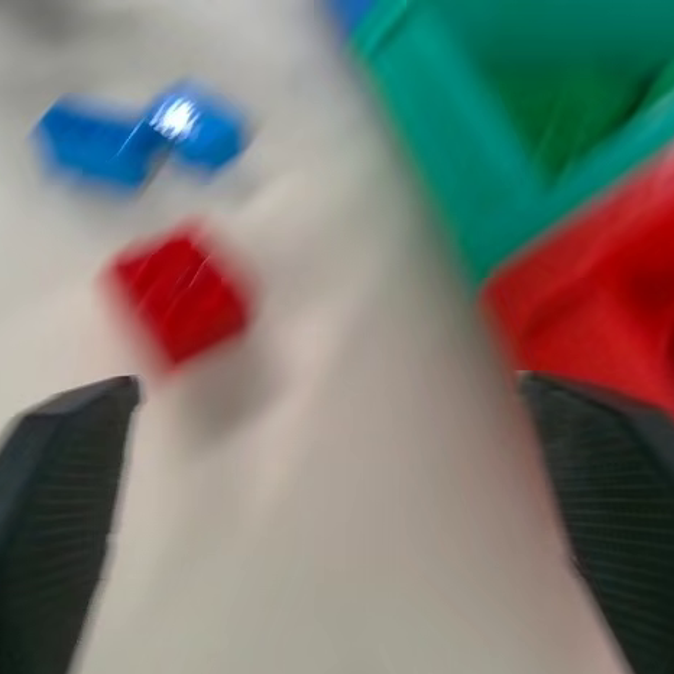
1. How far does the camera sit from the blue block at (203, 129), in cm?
19.2 cm.
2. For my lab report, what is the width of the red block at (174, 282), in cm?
2.8 cm.
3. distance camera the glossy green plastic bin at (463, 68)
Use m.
0.175 m.
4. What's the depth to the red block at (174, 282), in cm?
15.4 cm.
